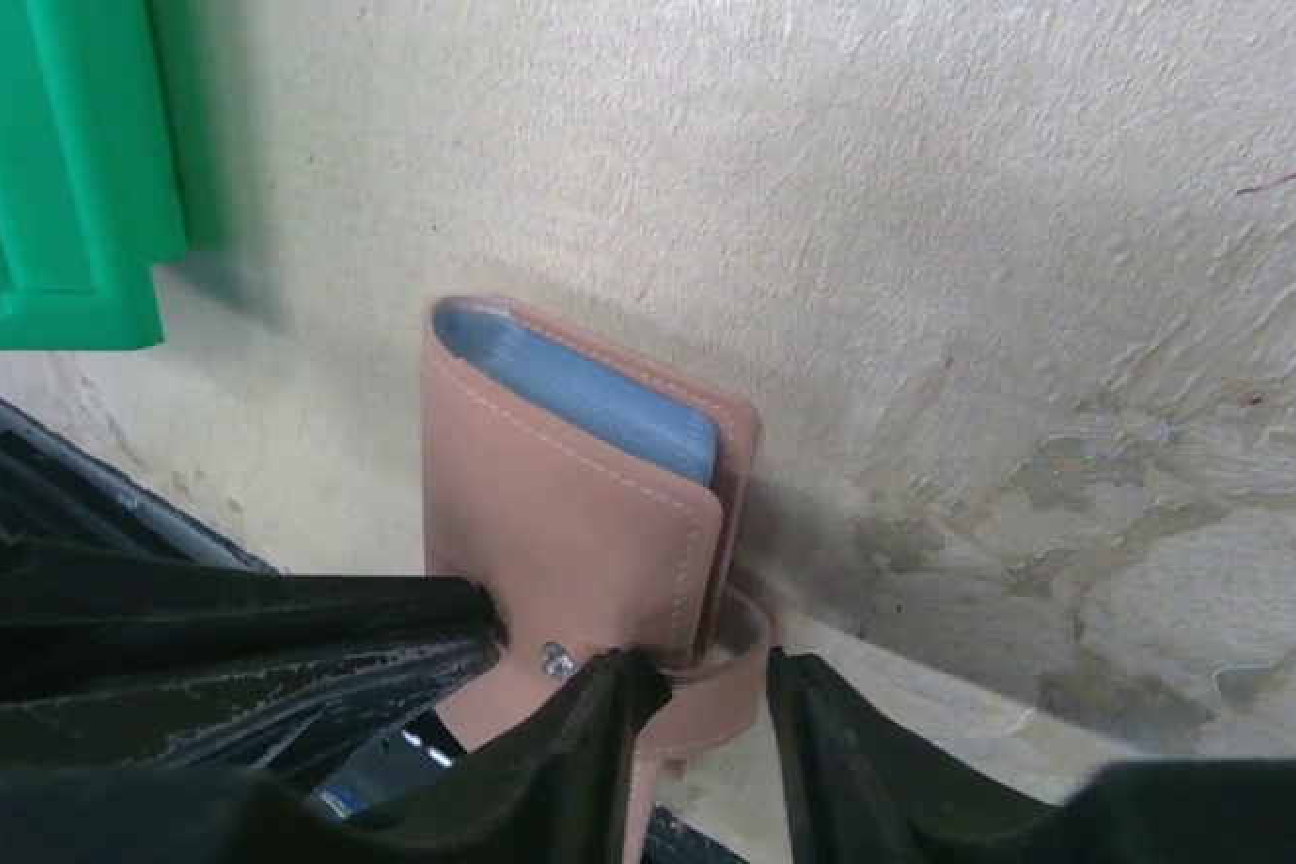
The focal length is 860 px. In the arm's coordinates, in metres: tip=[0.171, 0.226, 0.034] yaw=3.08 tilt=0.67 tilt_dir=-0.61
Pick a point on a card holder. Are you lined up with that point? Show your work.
Card holder: pixel (584, 531)
Where the gripper would land if it went straight down: (708, 634)
Offset right in the image ≈ -0.023 m
Offset up in the image ≈ 0.016 m
Image right, in the arm's axes = (cos(yaw), sin(yaw)) = (cos(3.08), sin(3.08)) = (-0.998, 0.062)
Image up, in the arm's axes = (-sin(yaw), cos(yaw)) = (-0.062, -0.998)
Move = offset right * image right + offset up * image up = -0.023 * (-0.998, 0.062) + 0.016 * (-0.062, -0.998) = (0.022, -0.017) m
Target = tip + move = (0.171, 0.226) + (0.022, -0.017) = (0.193, 0.209) m
Distance to move = sqrt(0.022^2 + (-0.017)^2) = 0.028 m
Lined up (within 0.02 m)? 0.028 >= 0.02, so no
